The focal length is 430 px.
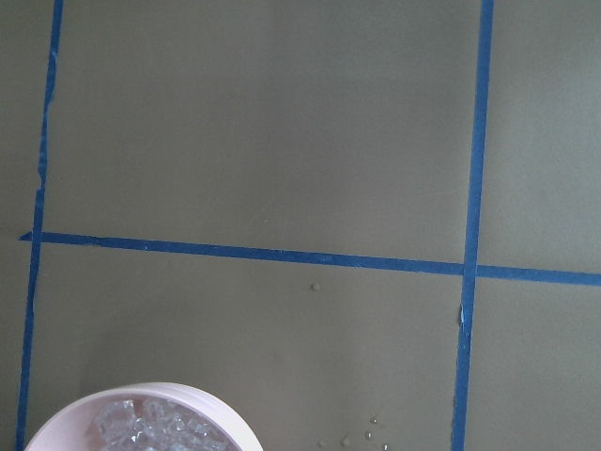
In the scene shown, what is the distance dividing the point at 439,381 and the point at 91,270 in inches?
13.08

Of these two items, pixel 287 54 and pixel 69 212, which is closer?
pixel 287 54

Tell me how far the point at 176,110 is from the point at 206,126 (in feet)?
0.110

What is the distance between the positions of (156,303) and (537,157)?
358 mm

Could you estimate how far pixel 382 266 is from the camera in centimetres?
37.5

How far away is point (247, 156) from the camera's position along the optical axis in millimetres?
395

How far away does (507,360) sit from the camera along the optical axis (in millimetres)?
359

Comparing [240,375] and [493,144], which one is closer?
[493,144]

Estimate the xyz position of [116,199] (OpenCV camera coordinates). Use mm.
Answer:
(-175, -23, 412)

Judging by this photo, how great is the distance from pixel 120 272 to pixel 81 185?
9.2 centimetres

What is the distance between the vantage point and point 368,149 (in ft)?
1.245

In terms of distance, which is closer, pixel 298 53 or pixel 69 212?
pixel 298 53

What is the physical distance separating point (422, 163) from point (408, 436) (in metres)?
0.232

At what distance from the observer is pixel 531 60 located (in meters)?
0.363

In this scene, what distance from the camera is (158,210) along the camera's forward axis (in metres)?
0.406

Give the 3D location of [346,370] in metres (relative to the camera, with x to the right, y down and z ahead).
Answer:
(0.038, 0.127, 0.377)

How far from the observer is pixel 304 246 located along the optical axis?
38.5 centimetres

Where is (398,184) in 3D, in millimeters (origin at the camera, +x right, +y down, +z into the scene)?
(84, -34, 375)

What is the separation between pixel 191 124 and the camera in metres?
0.403

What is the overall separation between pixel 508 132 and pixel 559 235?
0.094m

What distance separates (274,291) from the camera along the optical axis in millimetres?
388
